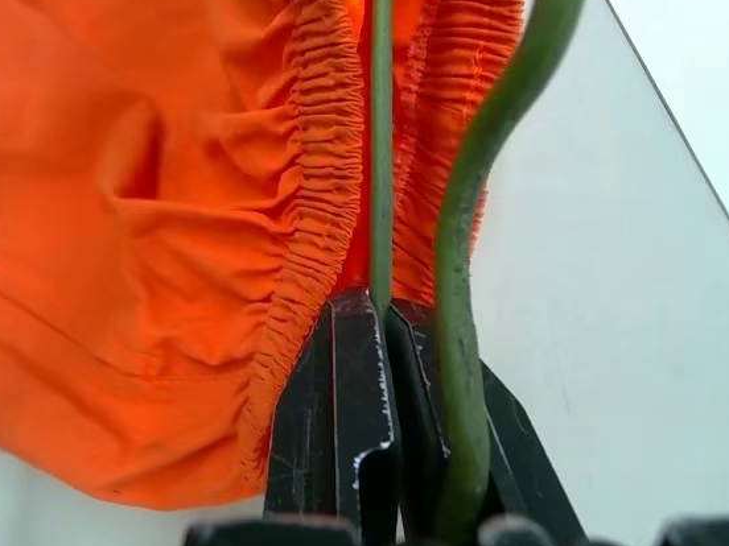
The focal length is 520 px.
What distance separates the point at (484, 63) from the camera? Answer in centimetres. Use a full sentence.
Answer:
The depth at the point at (484, 63) is 9.9 cm.
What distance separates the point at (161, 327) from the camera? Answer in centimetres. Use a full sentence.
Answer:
The depth at the point at (161, 327) is 12.8 cm.
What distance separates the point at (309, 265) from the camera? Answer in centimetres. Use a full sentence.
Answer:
The depth at the point at (309, 265) is 10.0 cm.
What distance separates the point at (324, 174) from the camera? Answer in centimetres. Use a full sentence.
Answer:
The depth at the point at (324, 174) is 9.9 cm.
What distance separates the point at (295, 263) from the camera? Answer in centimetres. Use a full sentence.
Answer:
The depth at the point at (295, 263) is 10.2 cm.
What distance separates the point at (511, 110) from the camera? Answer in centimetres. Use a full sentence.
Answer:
The depth at the point at (511, 110) is 5.7 cm.
